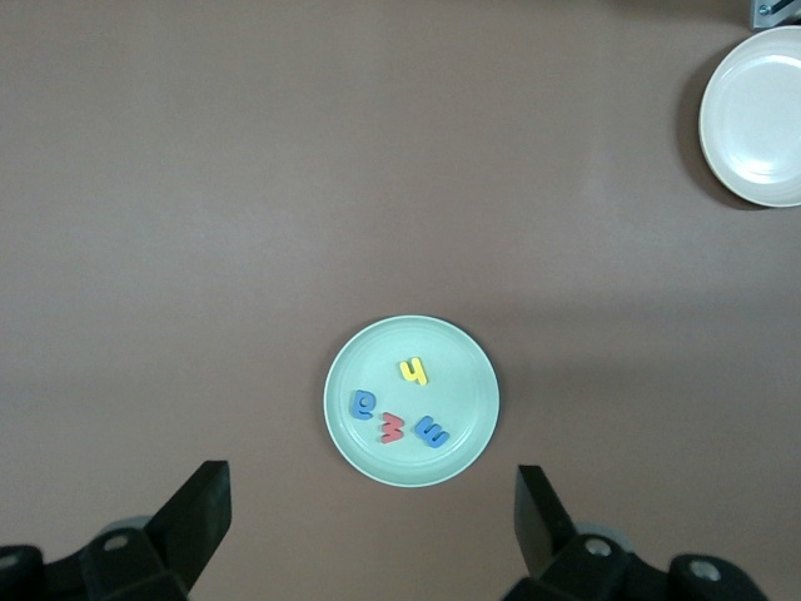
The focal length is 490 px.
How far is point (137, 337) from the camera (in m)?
0.56
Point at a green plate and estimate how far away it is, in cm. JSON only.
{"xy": [457, 401], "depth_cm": 57.5}
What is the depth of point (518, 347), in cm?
57.9
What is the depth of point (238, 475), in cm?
57.8
